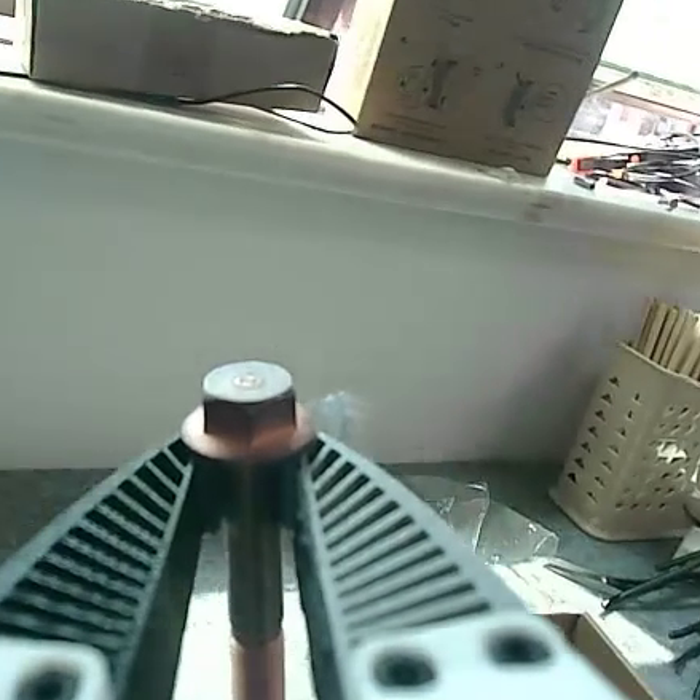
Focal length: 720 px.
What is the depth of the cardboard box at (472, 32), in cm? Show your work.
Actual span: about 18.6 cm
Opposite edges: (354, 9), (598, 58)
Span in pixels = sqrt((598 - 354)^2 + (58 - 9)^2) = 249 px
Depth = focal length * actual span / span in pixels = 720 * 18.6 / 249 = 53.8 cm
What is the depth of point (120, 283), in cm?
48.1
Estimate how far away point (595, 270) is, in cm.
61.7
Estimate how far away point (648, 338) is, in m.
0.60
